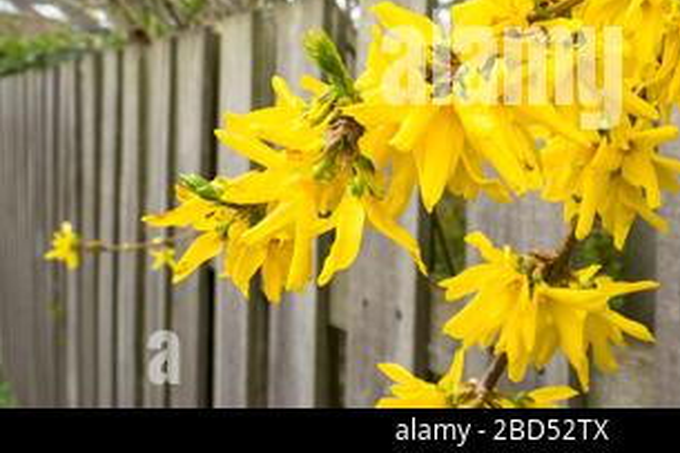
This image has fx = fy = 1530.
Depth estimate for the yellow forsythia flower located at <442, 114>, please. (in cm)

27.2 centimetres.

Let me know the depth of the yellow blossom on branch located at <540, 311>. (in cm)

32.3 centimetres.

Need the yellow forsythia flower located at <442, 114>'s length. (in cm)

3.8 centimetres.

